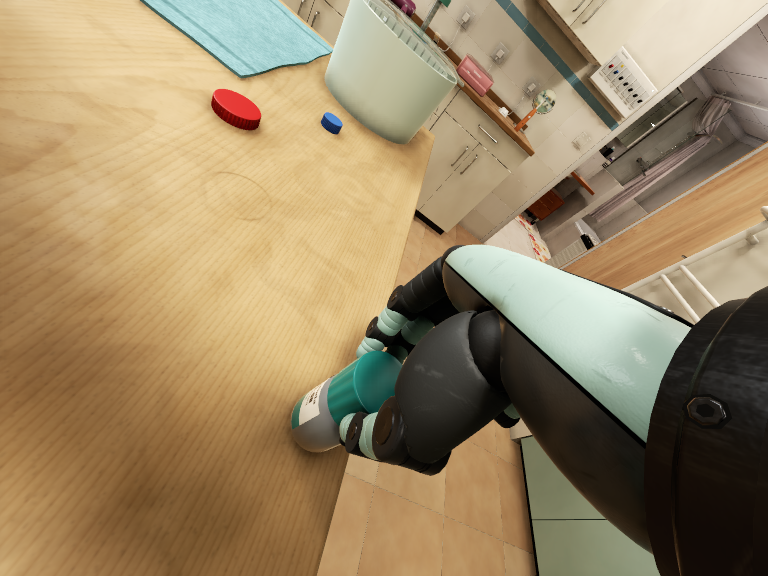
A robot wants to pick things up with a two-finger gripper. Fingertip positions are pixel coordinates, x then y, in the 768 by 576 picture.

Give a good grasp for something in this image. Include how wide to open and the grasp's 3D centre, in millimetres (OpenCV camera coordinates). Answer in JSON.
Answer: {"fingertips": [[201, 96], [267, 128]], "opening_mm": 76, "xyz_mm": [-186, -220, 360]}

